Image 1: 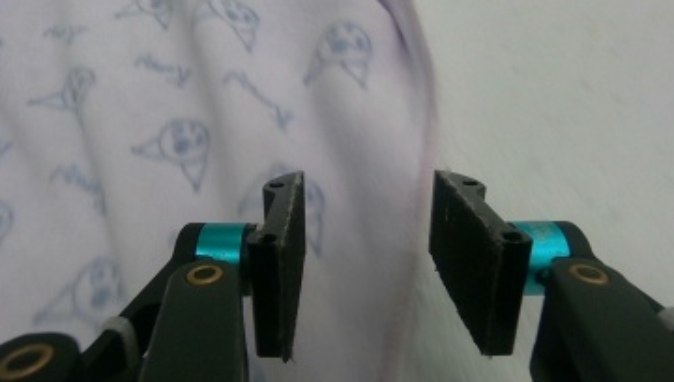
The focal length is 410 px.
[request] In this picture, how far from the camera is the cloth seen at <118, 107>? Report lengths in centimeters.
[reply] 15.2 centimetres.
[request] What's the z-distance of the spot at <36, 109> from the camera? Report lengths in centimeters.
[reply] 15.4 centimetres.
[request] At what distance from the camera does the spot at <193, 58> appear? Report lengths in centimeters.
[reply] 16.2 centimetres.
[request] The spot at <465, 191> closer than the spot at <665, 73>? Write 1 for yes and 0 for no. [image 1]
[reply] 1
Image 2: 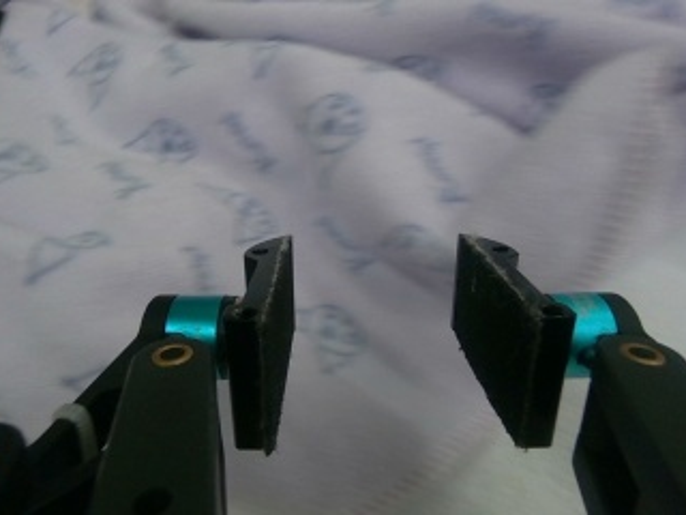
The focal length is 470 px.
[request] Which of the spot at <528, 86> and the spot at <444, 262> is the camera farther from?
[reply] The spot at <528, 86>.
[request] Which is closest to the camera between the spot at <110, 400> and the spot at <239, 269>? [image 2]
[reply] The spot at <110, 400>.
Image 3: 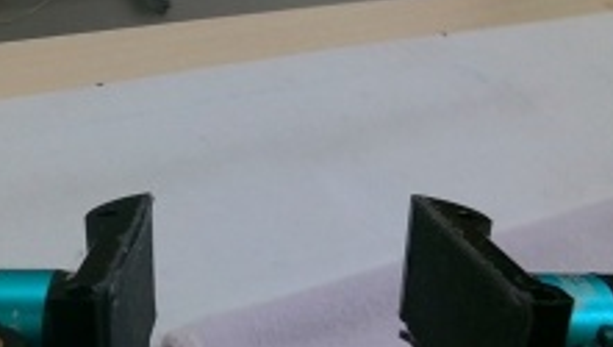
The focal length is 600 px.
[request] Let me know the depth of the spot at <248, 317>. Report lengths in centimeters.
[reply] 18.9 centimetres.
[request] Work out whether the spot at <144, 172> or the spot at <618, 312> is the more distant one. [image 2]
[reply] The spot at <144, 172>.
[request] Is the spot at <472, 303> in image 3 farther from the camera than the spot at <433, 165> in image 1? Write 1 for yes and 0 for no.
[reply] 0
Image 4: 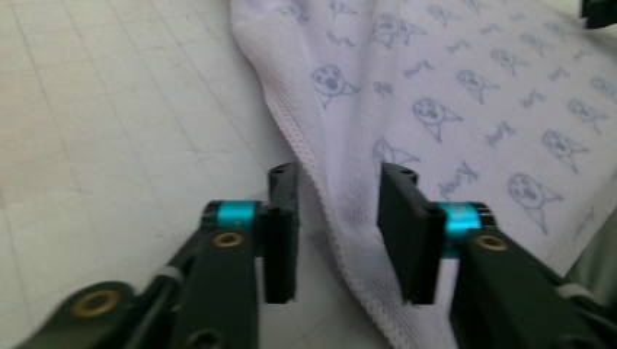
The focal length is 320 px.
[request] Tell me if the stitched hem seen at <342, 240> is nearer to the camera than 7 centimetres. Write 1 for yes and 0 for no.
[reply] 0
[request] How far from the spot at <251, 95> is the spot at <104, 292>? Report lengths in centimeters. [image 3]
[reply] 21.6 centimetres.
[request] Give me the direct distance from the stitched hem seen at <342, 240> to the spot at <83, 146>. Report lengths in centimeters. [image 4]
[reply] 9.8 centimetres.
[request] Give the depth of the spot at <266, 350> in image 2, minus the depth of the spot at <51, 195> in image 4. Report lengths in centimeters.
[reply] -2.6 centimetres.
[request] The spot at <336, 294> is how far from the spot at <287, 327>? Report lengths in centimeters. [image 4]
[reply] 1.8 centimetres.
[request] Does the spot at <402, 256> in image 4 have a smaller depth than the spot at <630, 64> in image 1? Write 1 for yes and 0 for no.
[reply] 1
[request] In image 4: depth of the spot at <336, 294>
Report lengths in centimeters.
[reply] 10.1 centimetres.
